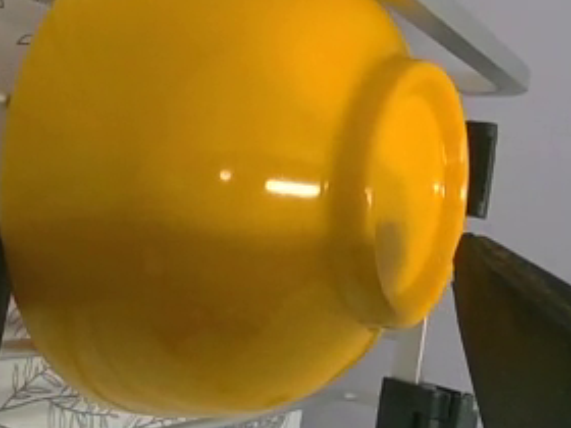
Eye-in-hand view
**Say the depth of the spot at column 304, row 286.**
12.2 cm

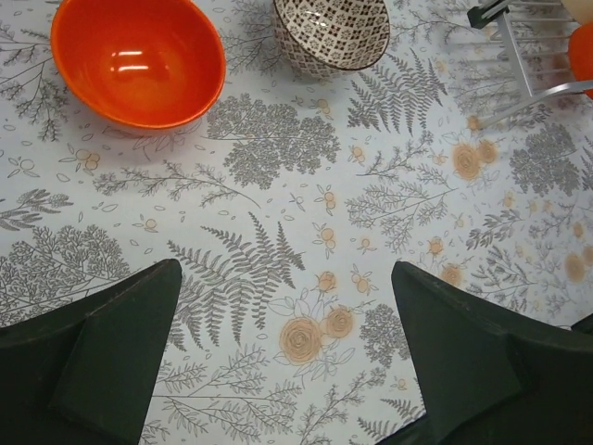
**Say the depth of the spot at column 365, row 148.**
37.6 cm

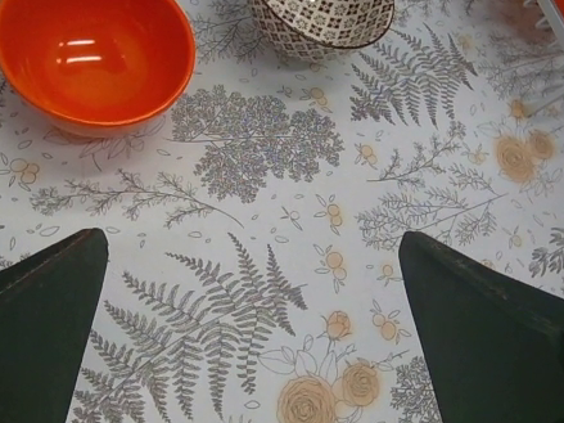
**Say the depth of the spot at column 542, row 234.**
44.0 cm

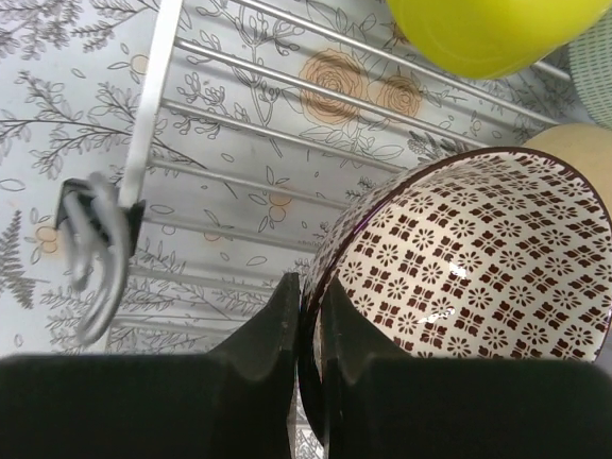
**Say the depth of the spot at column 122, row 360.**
3.5 cm

